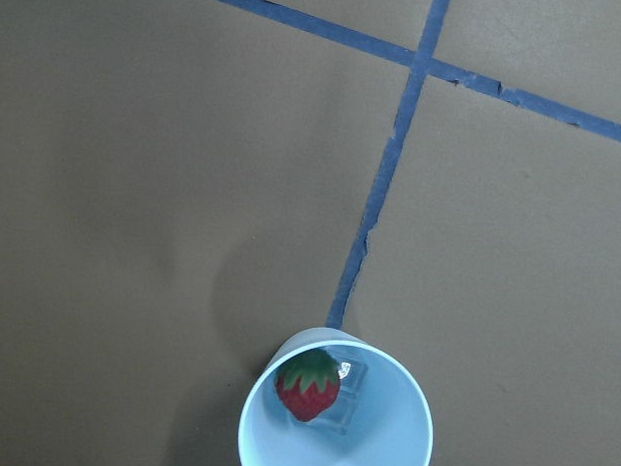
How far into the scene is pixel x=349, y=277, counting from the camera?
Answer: 10.4 in
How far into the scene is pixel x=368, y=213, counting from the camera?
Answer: 10.5 in
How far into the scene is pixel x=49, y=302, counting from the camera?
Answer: 10.1 in
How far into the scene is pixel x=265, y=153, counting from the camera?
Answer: 10.4 in
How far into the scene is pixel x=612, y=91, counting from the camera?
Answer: 10.8 in
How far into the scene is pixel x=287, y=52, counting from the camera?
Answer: 10.4 in
